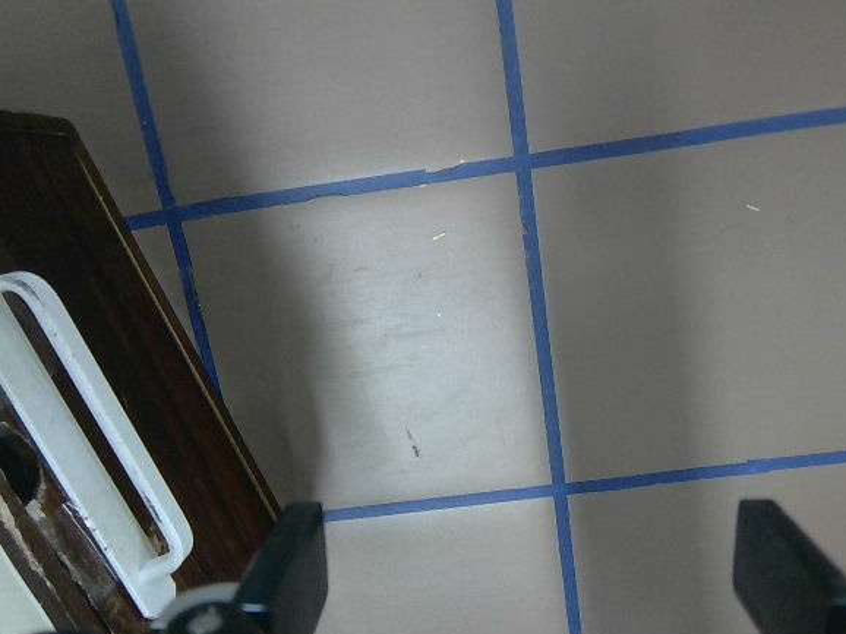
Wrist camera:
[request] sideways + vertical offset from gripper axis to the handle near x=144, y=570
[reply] You'd go 7.1 in left and 4.2 in down.
